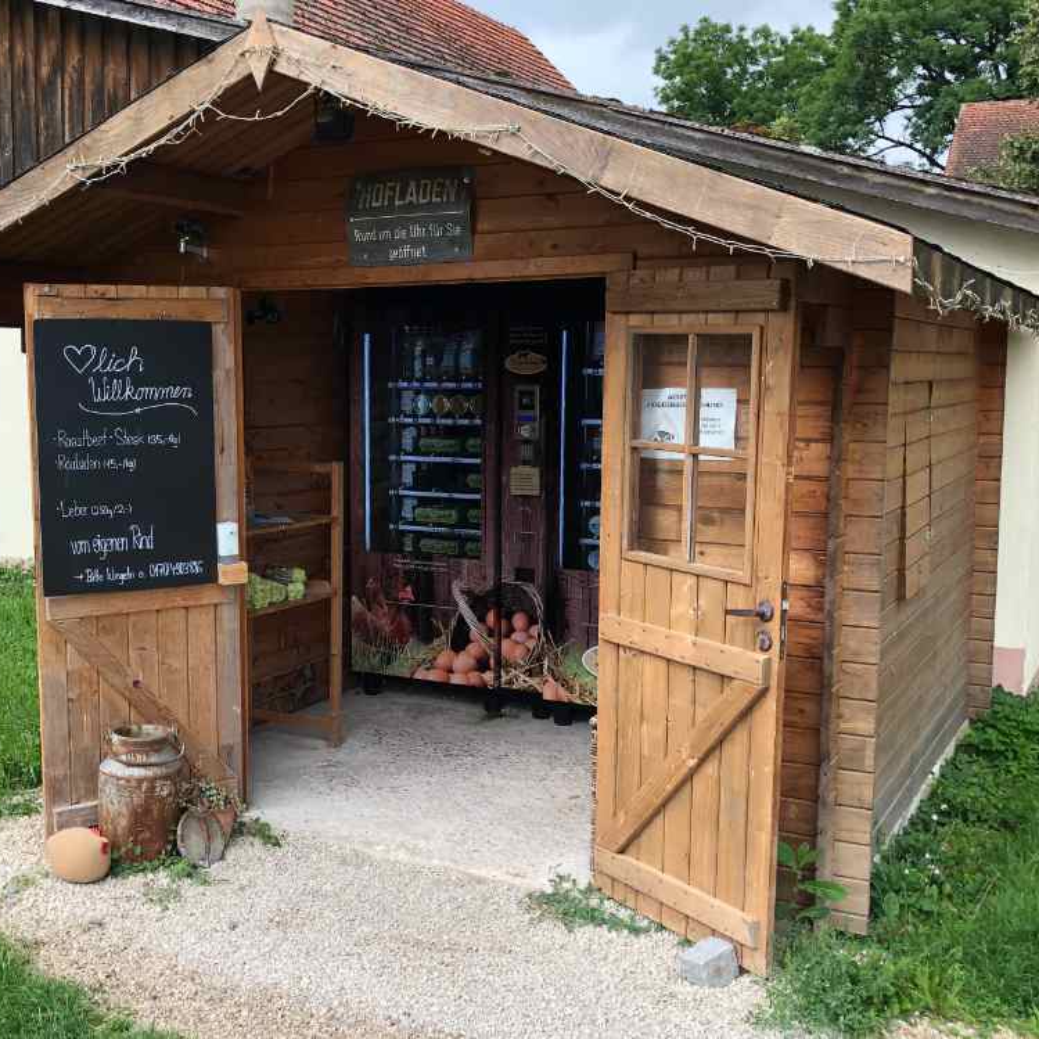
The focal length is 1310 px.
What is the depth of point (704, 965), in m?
4.207
